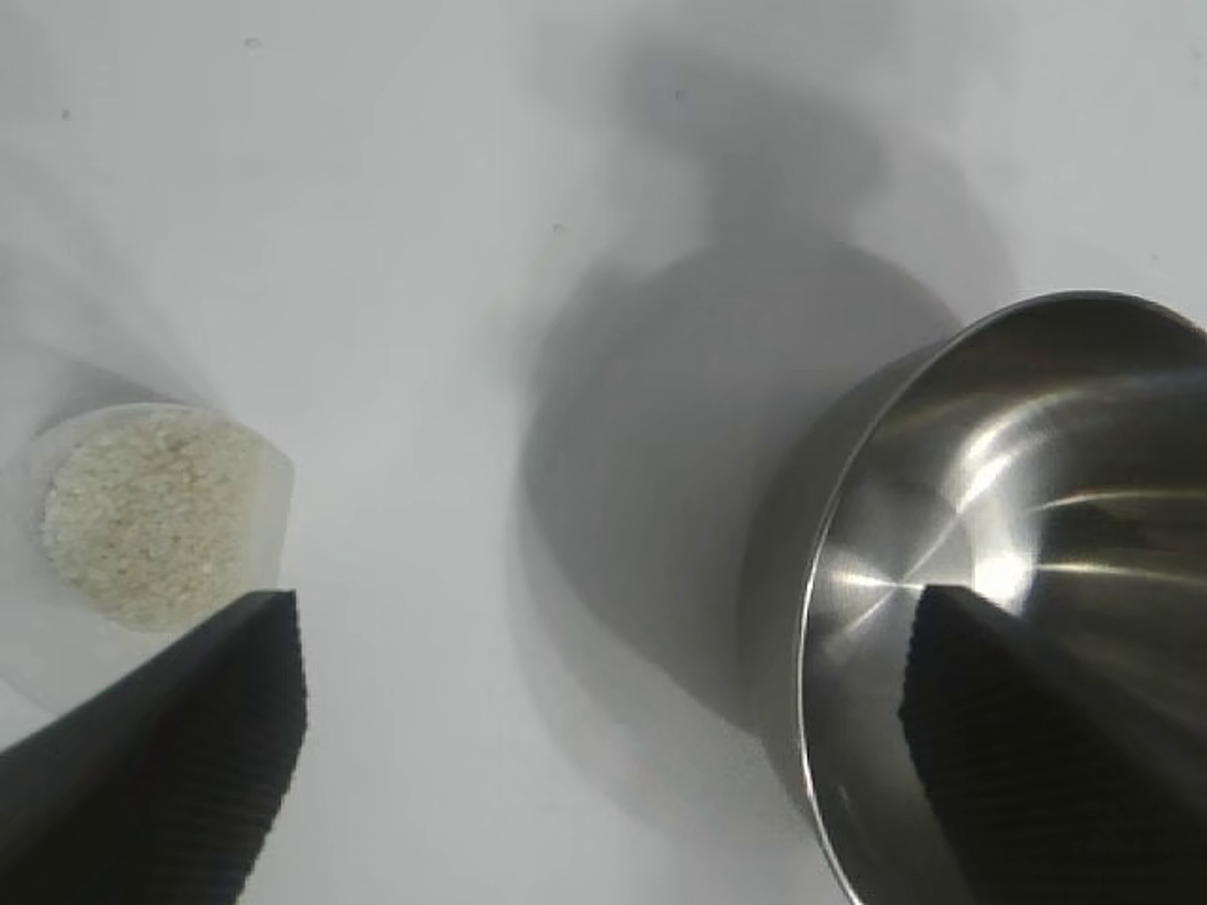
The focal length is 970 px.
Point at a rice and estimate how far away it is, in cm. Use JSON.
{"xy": [153, 513], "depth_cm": 28.1}
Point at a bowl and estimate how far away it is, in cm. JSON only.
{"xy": [1019, 564], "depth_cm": 37.8}
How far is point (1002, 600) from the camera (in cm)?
37.8
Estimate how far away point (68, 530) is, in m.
0.274
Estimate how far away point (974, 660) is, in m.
0.105
